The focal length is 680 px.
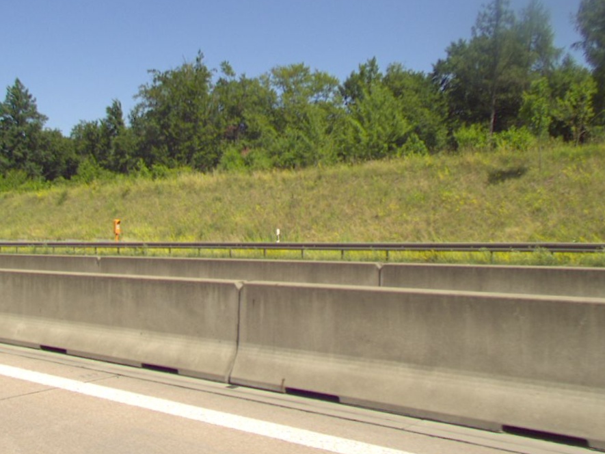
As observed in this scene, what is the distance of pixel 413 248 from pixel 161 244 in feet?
58.0

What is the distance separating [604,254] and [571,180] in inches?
395

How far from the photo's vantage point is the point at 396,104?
139 ft

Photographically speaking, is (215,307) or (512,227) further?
(512,227)

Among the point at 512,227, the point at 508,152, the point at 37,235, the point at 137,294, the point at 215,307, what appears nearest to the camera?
the point at 215,307

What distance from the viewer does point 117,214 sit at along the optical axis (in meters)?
47.5

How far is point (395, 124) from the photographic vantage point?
41.9 meters

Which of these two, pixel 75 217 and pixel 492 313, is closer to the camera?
pixel 492 313

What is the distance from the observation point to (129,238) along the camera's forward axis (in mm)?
42126

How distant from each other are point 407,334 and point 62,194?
2148 inches

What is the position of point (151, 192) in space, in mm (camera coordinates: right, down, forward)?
(-11075, -2474, 48850)

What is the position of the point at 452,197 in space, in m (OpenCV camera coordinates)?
(7.03, -1.37, 33.92)

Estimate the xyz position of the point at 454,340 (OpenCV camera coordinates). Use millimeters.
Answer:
(1206, 894, 5754)

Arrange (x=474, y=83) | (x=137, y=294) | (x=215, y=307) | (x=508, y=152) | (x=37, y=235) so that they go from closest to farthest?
(x=215, y=307) < (x=137, y=294) < (x=508, y=152) < (x=37, y=235) < (x=474, y=83)

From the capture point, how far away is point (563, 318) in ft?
17.6

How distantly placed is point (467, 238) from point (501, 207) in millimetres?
2625

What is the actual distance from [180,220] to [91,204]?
12225 mm

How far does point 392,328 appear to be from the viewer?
6.06 metres

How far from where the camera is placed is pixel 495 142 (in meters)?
38.9

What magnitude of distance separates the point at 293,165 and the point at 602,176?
19493 millimetres

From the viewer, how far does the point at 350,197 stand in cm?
3755

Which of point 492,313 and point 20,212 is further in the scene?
point 20,212

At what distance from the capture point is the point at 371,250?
27512 mm
